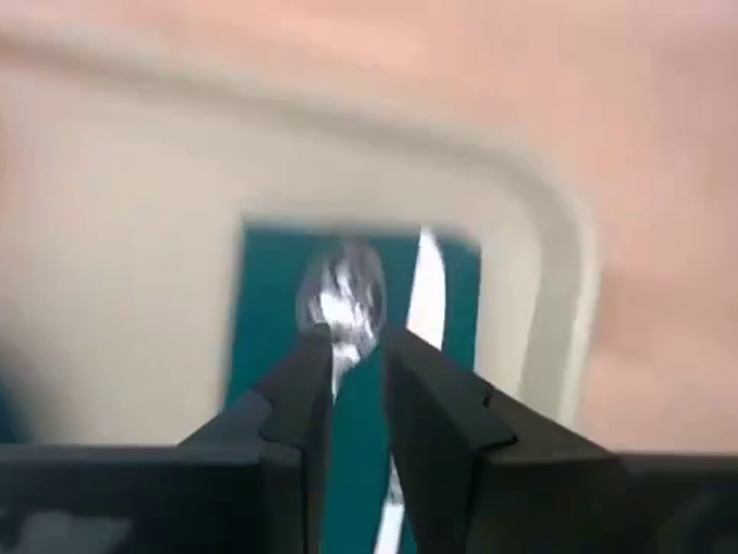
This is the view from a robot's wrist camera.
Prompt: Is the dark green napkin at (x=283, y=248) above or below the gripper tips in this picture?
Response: Above.

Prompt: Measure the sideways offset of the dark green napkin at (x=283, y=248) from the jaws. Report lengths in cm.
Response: Left: 2.2 cm.

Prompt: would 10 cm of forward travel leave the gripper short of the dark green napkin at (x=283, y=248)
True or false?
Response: True.

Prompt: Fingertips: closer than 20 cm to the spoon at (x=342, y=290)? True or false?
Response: True.

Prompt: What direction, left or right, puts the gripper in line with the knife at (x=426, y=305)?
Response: Right.

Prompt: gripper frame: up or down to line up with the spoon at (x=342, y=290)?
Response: Down.

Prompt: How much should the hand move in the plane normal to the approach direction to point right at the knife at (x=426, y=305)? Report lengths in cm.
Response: Right: 4.9 cm, down: 4.5 cm.

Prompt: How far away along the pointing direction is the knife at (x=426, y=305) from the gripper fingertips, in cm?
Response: 12.8 cm.

